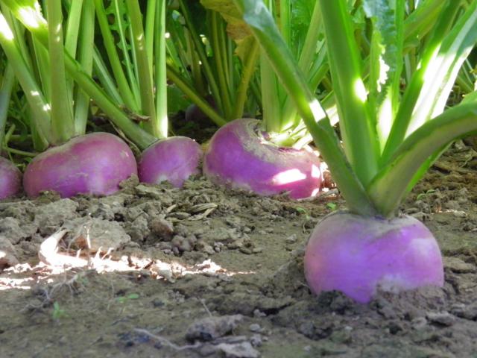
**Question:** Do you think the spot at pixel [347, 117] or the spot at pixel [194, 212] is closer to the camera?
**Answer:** the spot at pixel [347, 117]

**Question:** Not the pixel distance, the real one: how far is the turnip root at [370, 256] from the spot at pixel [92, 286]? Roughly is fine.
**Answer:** 20 centimetres

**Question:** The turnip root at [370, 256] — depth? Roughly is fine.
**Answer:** 68 centimetres

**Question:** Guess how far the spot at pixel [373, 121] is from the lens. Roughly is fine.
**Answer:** 71 centimetres

